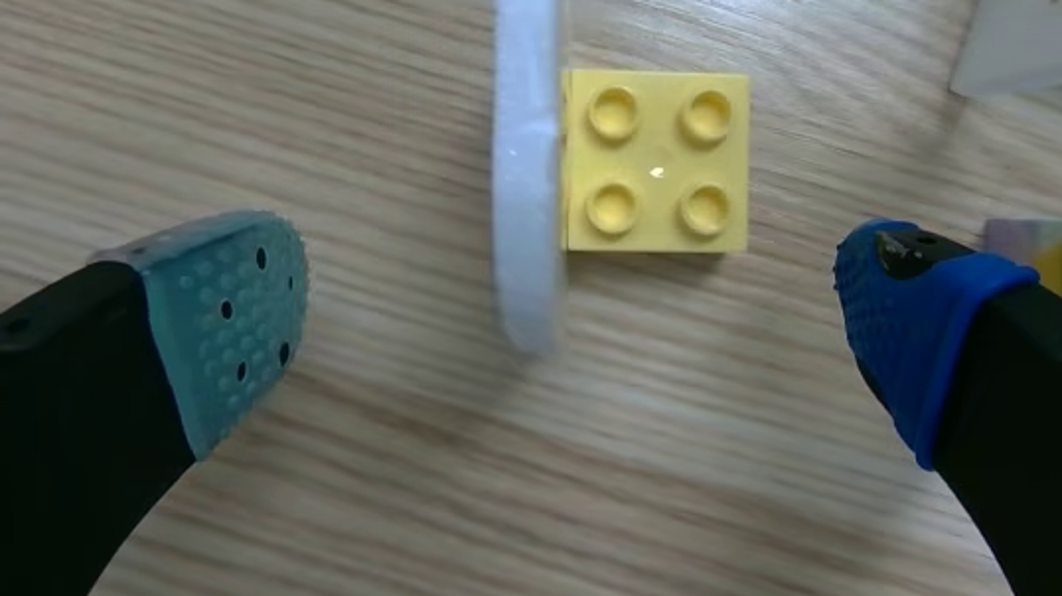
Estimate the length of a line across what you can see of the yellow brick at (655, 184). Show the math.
Physical size ≈ 3.3 cm
Endpoints: (654, 252), (657, 72)
Size in pixels = √((657 − 654)² + (252 − 72)²) = 180 px
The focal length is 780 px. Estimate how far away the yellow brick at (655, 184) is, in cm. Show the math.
Distance from the camera = focal length × physical size / size in pixels = 780 × 3.3 / 180 = 14.3 cm
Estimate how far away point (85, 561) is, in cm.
8.3
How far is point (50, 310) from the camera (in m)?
0.080
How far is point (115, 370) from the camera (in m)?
0.085
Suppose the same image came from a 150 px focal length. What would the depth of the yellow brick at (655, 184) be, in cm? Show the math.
Distance from the camera = focal length × physical size / size in pixels = 150 × 3.3 / 180 = 2.8 cm
